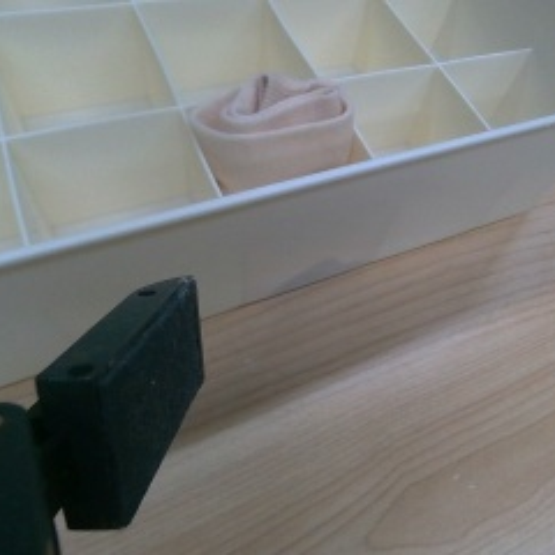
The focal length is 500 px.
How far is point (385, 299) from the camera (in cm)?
21.4
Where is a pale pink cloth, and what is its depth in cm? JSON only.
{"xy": [274, 130], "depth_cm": 16.5}
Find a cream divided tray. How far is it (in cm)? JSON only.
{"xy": [65, 144], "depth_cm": 16.9}
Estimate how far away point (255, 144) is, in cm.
16.4
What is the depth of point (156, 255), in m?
0.135
